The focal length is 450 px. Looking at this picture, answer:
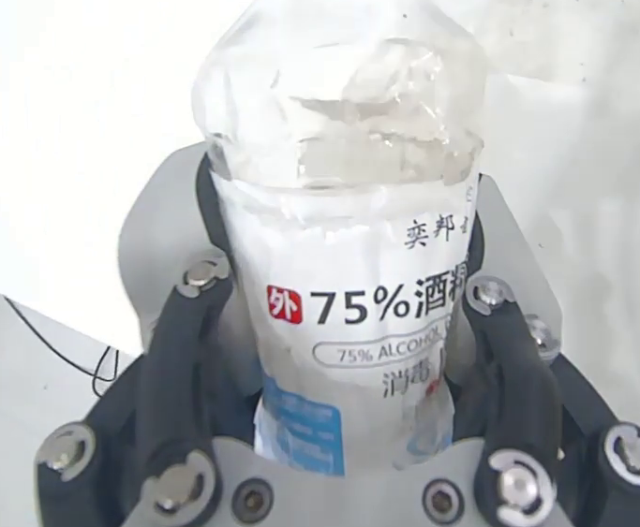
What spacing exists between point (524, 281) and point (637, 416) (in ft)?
0.412

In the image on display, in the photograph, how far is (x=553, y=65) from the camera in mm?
140

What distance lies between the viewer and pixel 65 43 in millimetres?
207

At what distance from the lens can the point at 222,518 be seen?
63mm

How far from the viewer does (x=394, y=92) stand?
7.6 centimetres

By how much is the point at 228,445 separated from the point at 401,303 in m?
0.039

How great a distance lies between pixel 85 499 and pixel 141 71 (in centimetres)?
17.9

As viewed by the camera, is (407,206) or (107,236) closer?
(407,206)

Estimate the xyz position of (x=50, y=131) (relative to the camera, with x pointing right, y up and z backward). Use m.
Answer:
(-0.140, 0.067, -0.229)

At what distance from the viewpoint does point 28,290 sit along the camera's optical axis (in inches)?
10.88

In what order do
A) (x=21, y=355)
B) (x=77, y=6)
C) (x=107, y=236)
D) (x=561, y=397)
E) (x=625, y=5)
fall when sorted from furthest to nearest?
(x=21, y=355) → (x=107, y=236) → (x=77, y=6) → (x=625, y=5) → (x=561, y=397)

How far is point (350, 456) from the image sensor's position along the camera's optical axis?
0.348 ft

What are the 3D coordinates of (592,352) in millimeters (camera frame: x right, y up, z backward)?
(107, -36, -174)

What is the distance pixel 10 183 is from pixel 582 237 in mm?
288

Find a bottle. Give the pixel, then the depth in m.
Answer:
[340,109], 0.076 m

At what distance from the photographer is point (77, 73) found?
21.1 centimetres

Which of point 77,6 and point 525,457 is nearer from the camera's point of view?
point 525,457

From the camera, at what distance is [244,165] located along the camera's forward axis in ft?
0.279
